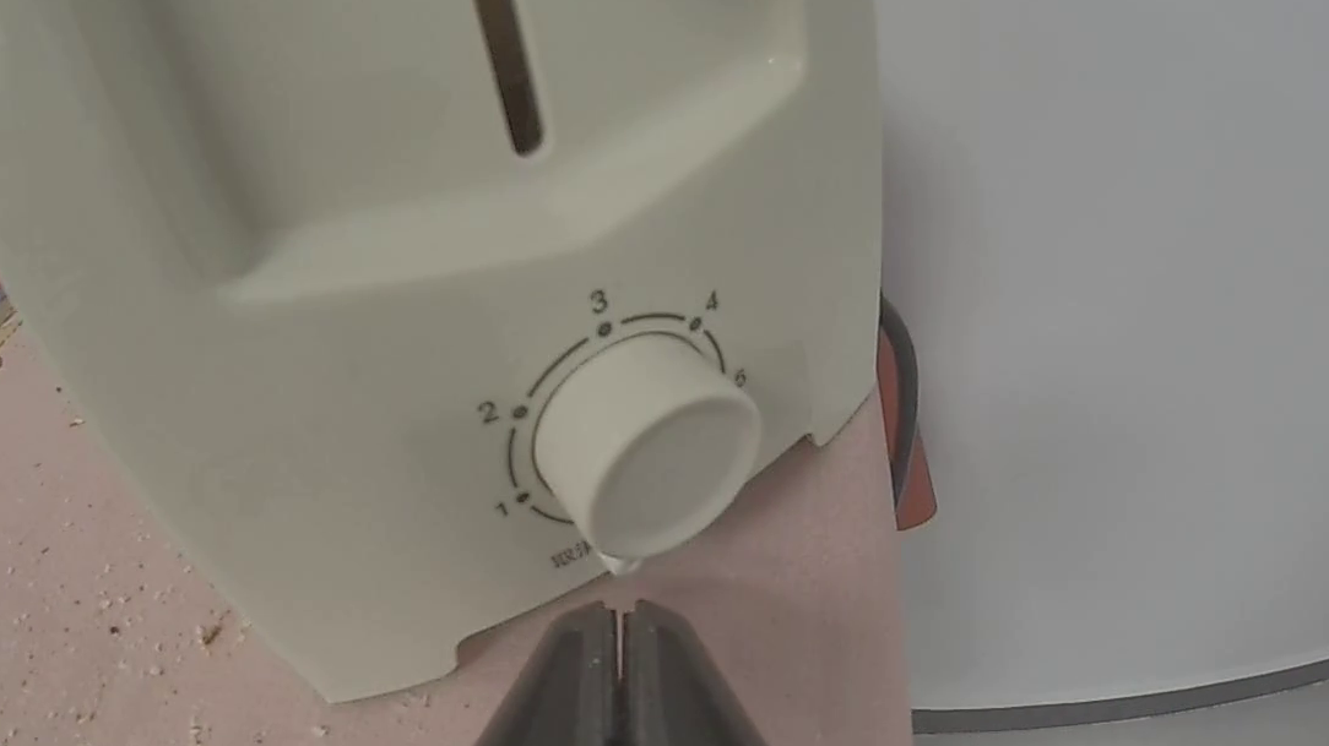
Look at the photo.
Operator: Judging by the image, how wide do you think the round dial at 638,461 is? Reply in plain English.
Robot: It's about 1.1in across.
